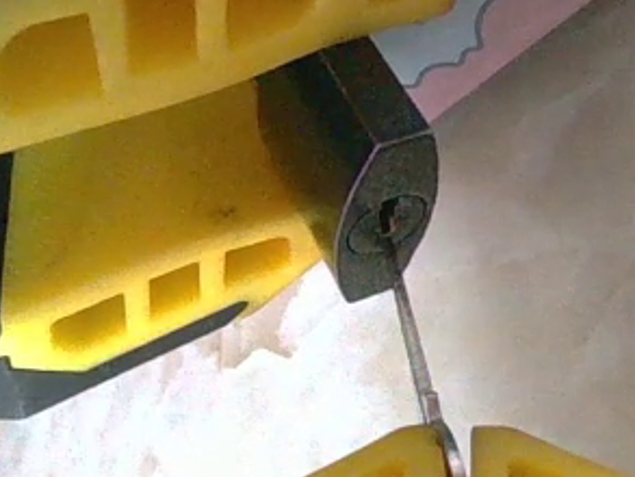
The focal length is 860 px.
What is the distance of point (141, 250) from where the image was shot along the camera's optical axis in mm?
103

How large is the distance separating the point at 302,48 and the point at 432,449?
0.04 metres

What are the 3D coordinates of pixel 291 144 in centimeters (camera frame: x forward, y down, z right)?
(10.3, -1.1, -0.3)

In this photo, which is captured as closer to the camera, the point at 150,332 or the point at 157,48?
the point at 157,48

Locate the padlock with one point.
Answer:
[360,152]

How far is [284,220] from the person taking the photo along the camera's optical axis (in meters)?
0.11

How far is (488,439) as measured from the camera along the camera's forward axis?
0.285 ft

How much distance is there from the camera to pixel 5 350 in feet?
0.34

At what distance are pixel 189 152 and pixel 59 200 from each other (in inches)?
0.61

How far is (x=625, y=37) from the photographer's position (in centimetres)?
13.1

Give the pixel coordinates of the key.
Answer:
(419,374)

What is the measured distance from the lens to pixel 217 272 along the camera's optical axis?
4.39 inches

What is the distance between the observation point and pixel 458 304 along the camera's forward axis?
0.15m

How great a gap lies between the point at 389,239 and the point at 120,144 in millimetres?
34

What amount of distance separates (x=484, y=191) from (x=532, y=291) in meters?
0.03

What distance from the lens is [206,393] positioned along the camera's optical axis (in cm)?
22.4

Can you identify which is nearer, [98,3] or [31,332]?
[98,3]

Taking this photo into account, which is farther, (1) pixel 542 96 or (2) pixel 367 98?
(1) pixel 542 96

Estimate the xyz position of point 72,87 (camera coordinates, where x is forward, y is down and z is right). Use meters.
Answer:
(0.082, -0.014, -0.022)
